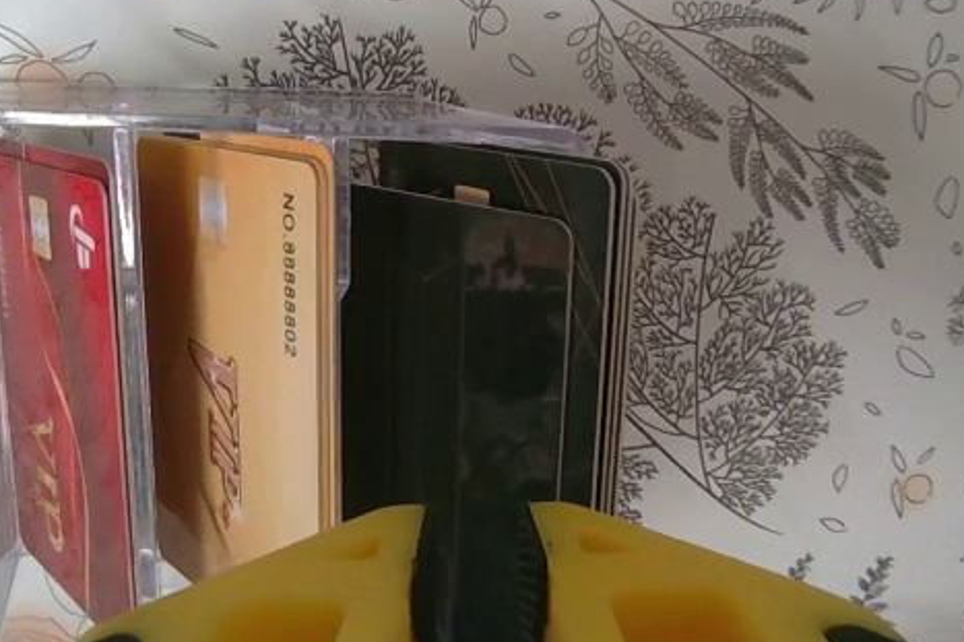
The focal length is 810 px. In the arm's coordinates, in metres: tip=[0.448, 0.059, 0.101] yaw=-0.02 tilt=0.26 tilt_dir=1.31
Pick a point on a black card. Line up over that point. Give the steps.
Black card: pixel (455, 339)
Going straight down, the gripper lands at: (467, 453)
Gap right in the image ≈ -0.001 m
Gap up in the image ≈ 0.016 m
Image right, in the arm's axes = (cos(yaw), sin(yaw)) = (cos(-0.02), sin(-0.02)) = (1.000, -0.020)
Image up, in the arm's axes = (-sin(yaw), cos(yaw)) = (0.020, 1.000)
Move = gap right × image right + gap up × image up = -0.001 × (1.000, -0.020) + 0.016 × (0.020, 1.000) = (-0.001, 0.016) m
Goal = tip + move = (0.448, 0.059) + (-0.001, 0.016) = (0.447, 0.075) m
Distance to move = √((-0.001)² + 0.016²) = 0.016 m
Lined up before moving (within 0.02 m)? 0.016 < 0.02, so yes
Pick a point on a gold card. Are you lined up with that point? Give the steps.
Gold card: pixel (238, 360)
Going straight down, the gripper lands at: (467, 453)
Gap right in the image ≈ -0.036 m
Gap up in the image ≈ 0.009 m
Image right, in the arm's axes = (cos(yaw), sin(yaw)) = (cos(-0.02), sin(-0.02)) = (1.000, -0.020)
Image up, in the arm's axes = (-sin(yaw), cos(yaw)) = (0.020, 1.000)
Move = gap right × image right + gap up × image up = -0.036 × (1.000, -0.020) + 0.009 × (0.020, 1.000) = (-0.036, 0.010) m
Goal = tip + move = (0.448, 0.059) + (-0.036, 0.010) = (0.412, 0.069) m
Distance to move = √((-0.036)² + 0.010²) = 0.037 m
Lined up (within 0.02 m)? 0.037 ≥ 0.02, so no
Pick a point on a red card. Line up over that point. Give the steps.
Red card: pixel (52, 360)
Going straight down, the gripper lands at: (467, 453)
Gap right in the image ≈ -0.074 m
Gap up in the image ≈ 0.004 m
Image right, in the arm's axes = (cos(yaw), sin(yaw)) = (cos(-0.02), sin(-0.02)) = (1.000, -0.020)
Image up, in the arm's axes = (-sin(yaw), cos(yaw)) = (0.020, 1.000)
Move = gap right × image right + gap up × image up = -0.074 × (1.000, -0.020) + 0.004 × (0.020, 1.000) = (-0.074, 0.005) m
Goal = tip + move = (0.448, 0.059) + (-0.074, 0.005) = (0.374, 0.064) m
Distance to move = √((-0.074)² + 0.005²) = 0.074 m
Lined up before moving (within 0.02 m)? 0.074 ≥ 0.02, so no
